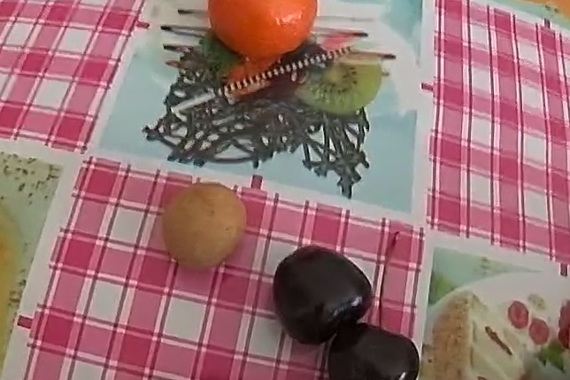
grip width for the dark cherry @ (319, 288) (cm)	3
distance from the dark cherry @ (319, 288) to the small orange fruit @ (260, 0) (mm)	102
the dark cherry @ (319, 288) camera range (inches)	6
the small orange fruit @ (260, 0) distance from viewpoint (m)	0.18
